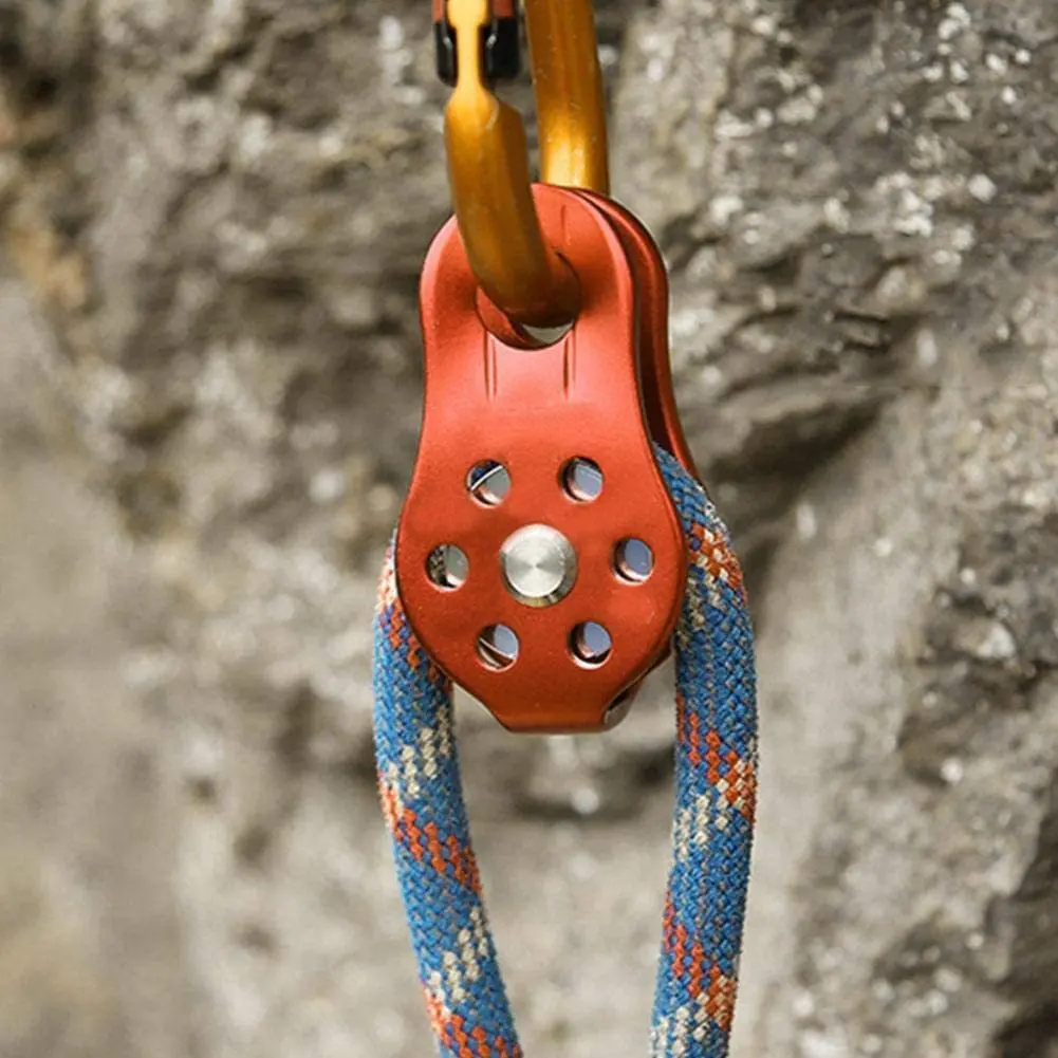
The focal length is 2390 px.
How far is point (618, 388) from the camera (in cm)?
34.9
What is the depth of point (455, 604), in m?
0.355
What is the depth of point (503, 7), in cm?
33.8
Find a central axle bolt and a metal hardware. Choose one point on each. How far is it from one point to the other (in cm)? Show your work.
Central axle bolt: at (539, 565), depth ≈ 34.9 cm
Metal hardware: at (536, 460), depth ≈ 35.1 cm
Gap in the image plane ≈ 1.5 cm
Depth gap = 35.1 - 34.9 = 0.2 cm
Distance = √(gap in the image plane² + depth gap²) = √(1.5² + 0.2²) = 1.5 cm
